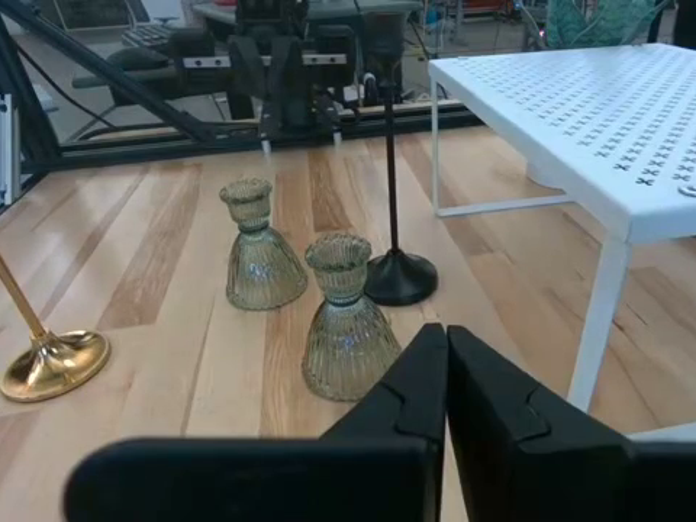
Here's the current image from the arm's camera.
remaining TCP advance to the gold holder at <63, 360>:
18.2 centimeters
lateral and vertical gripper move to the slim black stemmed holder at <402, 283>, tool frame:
1.0 centimeters left / 9.4 centimeters down
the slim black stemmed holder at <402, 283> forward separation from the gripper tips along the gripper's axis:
25.5 centimeters
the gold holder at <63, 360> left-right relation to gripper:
left
